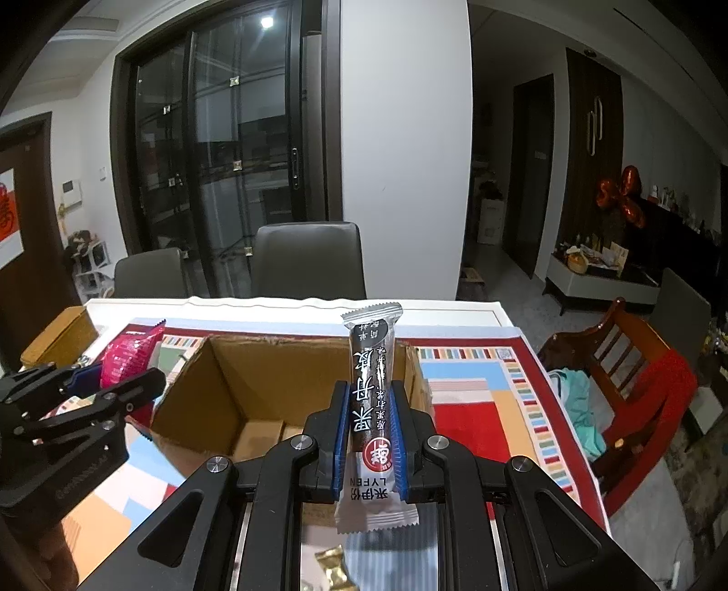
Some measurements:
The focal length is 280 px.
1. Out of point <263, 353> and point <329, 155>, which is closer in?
point <263, 353>
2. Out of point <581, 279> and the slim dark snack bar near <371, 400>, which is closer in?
slim dark snack bar near <371, 400>
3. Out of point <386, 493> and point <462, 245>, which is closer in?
point <386, 493>
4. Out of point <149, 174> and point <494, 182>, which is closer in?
point <149, 174>
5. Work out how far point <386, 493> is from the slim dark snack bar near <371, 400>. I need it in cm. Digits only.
3.9
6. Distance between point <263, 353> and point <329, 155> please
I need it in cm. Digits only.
113.4
